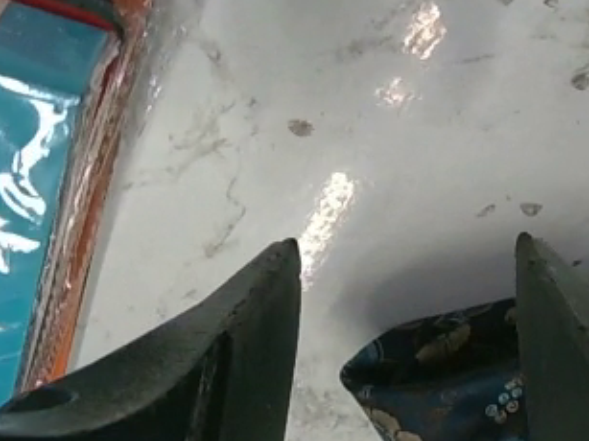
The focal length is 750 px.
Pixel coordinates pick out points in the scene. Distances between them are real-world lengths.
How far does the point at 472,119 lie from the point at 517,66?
1.7 centimetres

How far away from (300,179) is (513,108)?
54 mm

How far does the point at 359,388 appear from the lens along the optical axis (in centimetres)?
20.8

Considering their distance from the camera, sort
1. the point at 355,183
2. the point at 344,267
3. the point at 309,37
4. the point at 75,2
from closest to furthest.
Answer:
the point at 75,2 < the point at 309,37 < the point at 355,183 < the point at 344,267

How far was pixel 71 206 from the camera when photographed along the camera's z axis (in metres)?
0.14

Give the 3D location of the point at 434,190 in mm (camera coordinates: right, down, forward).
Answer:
(35, -7, 185)

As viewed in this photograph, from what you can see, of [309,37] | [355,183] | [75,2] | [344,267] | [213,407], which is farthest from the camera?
[344,267]

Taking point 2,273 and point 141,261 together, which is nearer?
point 2,273

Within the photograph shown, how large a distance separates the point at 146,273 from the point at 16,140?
9.5 cm

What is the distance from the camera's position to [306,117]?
171 mm

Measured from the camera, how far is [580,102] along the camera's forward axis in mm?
164

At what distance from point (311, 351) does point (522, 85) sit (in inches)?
4.36

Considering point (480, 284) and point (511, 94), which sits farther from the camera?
point (480, 284)

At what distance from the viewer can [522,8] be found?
0.15m

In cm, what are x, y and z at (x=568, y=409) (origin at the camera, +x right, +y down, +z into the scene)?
(3.6, 2.5, 9.7)

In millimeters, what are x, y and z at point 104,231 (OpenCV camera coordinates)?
(-47, 2, 199)

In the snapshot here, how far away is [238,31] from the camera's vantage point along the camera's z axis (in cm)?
15.5

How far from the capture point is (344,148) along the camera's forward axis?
6.96 inches

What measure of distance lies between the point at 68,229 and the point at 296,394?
127mm

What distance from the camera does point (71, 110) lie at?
0.11m

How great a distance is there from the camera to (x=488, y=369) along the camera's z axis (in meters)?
0.20

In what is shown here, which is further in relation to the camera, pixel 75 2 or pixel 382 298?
pixel 382 298

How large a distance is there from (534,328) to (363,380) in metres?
0.10
